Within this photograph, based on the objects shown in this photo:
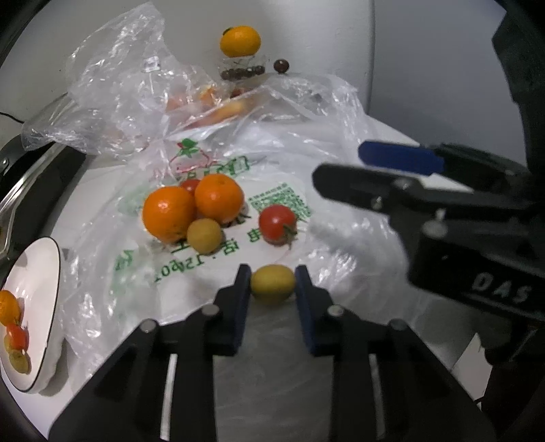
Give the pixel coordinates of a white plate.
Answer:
[37, 272]

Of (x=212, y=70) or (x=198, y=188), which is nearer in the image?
(x=198, y=188)

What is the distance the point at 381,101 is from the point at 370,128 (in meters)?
0.449

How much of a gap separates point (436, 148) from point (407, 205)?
7.3 centimetres

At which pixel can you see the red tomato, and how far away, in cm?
[278,224], 14.1 cm

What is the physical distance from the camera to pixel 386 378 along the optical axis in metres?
0.048

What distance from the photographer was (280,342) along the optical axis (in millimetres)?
103

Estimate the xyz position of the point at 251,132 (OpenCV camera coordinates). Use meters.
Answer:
(-0.022, -0.098, 0.219)

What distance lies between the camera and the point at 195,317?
7.2 cm

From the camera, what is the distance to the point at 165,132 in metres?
0.195

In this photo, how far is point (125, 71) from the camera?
19.1 cm

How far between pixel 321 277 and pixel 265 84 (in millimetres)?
198

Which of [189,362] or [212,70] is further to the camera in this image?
[212,70]

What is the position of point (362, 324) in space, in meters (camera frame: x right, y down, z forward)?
(0.035, 0.040, 0.066)

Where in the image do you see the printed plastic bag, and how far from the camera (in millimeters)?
(211, 272), 139 millimeters

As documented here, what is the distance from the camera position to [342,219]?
165mm

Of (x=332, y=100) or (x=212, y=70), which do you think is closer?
(x=332, y=100)

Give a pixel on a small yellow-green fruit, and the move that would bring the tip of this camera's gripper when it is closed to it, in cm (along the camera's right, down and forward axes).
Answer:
[273, 283], offset (0.1, -0.1, -2.5)

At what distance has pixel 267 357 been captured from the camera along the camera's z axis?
97mm

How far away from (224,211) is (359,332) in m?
0.121

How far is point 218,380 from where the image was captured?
3.41 inches
